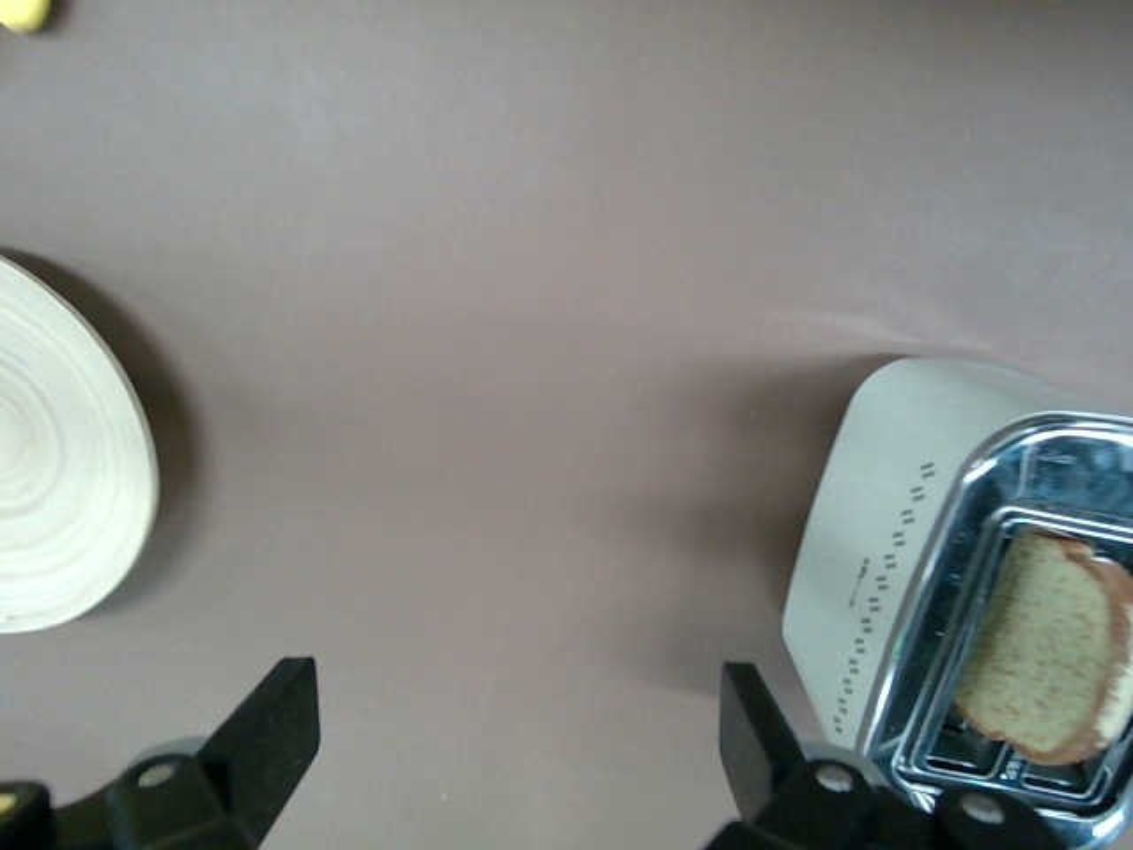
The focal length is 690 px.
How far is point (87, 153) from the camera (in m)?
0.465
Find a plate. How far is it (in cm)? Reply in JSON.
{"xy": [53, 468], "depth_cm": 51.0}
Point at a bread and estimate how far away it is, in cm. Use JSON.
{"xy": [1048, 654], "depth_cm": 31.2}
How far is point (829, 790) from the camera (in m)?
0.101
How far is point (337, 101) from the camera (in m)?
0.449
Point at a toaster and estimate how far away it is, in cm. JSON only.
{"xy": [868, 533], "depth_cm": 39.5}
